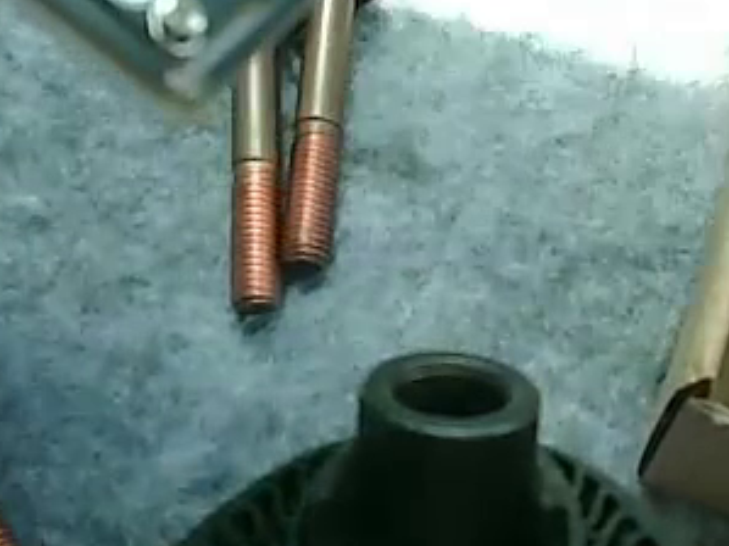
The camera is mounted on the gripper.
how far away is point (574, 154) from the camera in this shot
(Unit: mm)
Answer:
222 mm
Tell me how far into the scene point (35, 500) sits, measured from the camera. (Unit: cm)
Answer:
19.8 cm
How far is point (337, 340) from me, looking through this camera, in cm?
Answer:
20.7 cm
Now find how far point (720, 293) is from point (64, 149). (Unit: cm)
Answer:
13.8 cm
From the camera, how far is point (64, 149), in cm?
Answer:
23.0 cm
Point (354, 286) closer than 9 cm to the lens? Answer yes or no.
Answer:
no
